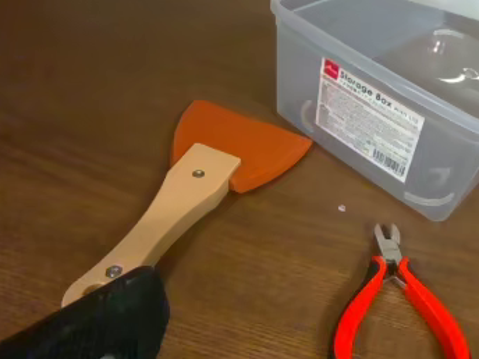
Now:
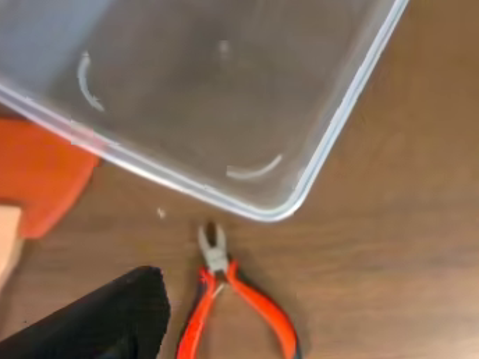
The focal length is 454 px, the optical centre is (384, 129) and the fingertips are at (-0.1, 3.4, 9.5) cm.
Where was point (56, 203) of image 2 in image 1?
[266, 166]
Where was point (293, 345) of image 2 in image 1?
[466, 358]
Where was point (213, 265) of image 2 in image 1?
[386, 254]
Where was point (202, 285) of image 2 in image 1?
[373, 269]
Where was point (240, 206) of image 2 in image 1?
[462, 119]
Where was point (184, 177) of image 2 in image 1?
[422, 89]
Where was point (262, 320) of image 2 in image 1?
[430, 326]
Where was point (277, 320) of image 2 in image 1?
[450, 326]
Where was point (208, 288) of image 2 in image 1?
[379, 272]
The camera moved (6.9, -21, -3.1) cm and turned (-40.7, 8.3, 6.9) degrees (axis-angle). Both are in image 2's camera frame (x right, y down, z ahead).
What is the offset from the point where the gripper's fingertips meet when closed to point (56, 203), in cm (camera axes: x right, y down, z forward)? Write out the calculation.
In image 1: (266, 166)
Lens distortion: small
Without the rotation = (266, 166) rotated by (40.7, -8.3, -6.9) degrees = (137, -184)
Parallax in y = -184 − 203 = -387 px
Pixels from centre = -184 − 129 = -313 px
Depth = (focal length × move down − pixels from centre × move ahead) / parallax = (454 × (-21) − (-313) × (-3.1)) / (-387) = (-9534 − 970.3) / (-387) = -10504.3 / (-387) = 27.1 cm
Right of the camera ≈ -19.9 cm
Down from the camera ≈ 4.5 cm
From the fingertips = (right, down, depth) − fingertips = (-19.9, 4.5, 27.1) − (-0.1, 3.4, 9.5) = (-19.8, 1.1, 17.6) cm
Would the fingertips close on that exact spot? no
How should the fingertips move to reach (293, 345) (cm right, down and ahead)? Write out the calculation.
In image 1: (466, 358)
Lens distortion: small
Without the rotation = (466, 358) rotated by (40.7, -8.3, -6.9) degrees = (399, 9)
Parallax in y = 9 − 345 = -336 px
Pixels from centre = 9 − 129 = -120 px
Depth = (focal length × move down − pixels from centre × move ahead) / parallax = (454 × (-21) − (-120) × (-3.1)) / (-336) = (-9534 − 372) / (-336) = -9906 / (-336) = 29.5 cm
Right of the camera ≈ -6.0 cm
Down from the camera ≈ 14.2 cm
From the fingertips = (right, down, depth) − fingertips = (-6.0, 14.2, 29.5) − (-0.1, 3.4, 9.5) = (-5.9, 10.8, 20.0) cm
Would the fingertips close on that exact spot? no
